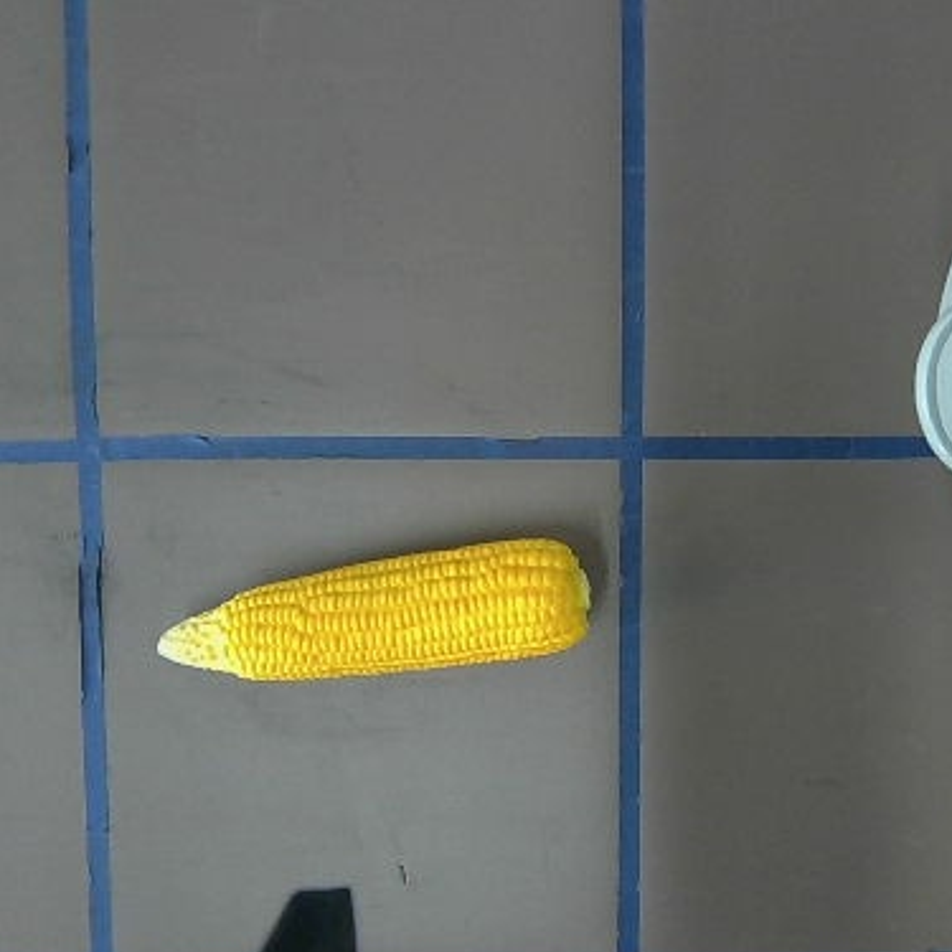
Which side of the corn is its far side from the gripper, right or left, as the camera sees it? left
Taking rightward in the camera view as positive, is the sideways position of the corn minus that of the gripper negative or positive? negative
